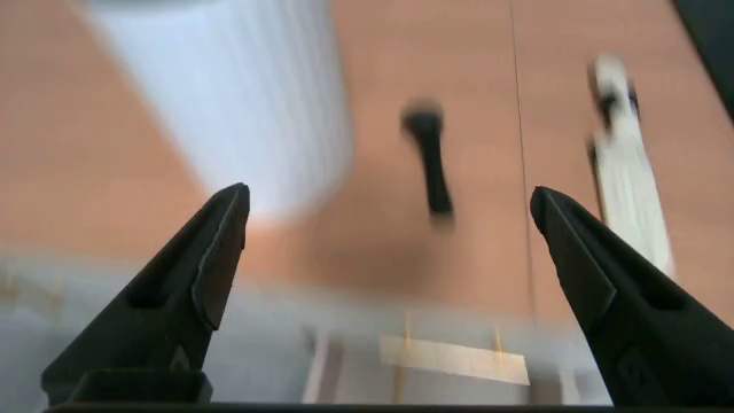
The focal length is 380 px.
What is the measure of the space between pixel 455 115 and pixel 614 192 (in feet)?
0.602

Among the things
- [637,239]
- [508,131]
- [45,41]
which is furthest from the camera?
[45,41]

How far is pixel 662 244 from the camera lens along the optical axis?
1.007 ft

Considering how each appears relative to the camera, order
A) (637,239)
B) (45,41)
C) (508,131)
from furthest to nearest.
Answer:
(45,41)
(508,131)
(637,239)

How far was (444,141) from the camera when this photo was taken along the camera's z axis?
1.359ft

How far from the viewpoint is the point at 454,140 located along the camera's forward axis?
0.413 metres

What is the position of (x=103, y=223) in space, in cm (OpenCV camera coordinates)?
(-27.4, 1.8, 38.8)

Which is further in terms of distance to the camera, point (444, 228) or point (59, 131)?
point (59, 131)

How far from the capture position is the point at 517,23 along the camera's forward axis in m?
0.550

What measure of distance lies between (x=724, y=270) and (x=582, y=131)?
0.588ft

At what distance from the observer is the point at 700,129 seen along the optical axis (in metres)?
0.392

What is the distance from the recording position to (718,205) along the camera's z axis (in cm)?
33.5

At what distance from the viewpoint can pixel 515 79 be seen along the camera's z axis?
1.542 ft

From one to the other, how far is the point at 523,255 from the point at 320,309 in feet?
0.593

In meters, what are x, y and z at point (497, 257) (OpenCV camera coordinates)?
(0.115, 0.045, 0.324)

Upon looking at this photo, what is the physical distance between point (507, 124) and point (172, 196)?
14.91 inches

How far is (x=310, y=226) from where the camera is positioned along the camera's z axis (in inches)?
14.19

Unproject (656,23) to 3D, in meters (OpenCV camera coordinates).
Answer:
(0.409, -0.257, 0.518)

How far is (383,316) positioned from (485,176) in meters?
0.178

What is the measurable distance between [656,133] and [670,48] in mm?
177

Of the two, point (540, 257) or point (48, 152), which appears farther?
point (48, 152)

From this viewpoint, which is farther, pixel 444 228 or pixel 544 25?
pixel 544 25

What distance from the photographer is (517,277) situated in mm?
313
